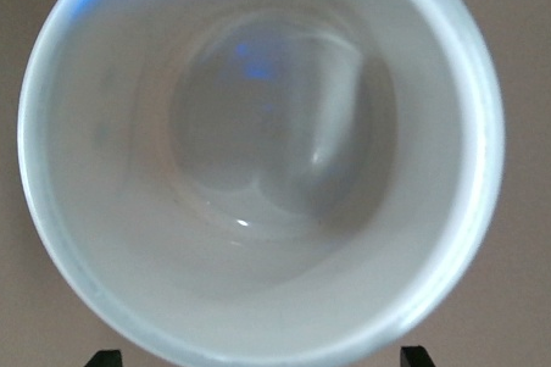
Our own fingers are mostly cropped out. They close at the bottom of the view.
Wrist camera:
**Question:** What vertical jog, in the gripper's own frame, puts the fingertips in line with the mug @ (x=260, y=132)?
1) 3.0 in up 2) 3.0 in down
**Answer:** 1)

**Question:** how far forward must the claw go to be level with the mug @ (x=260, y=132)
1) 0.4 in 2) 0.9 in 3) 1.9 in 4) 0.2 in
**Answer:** 2)

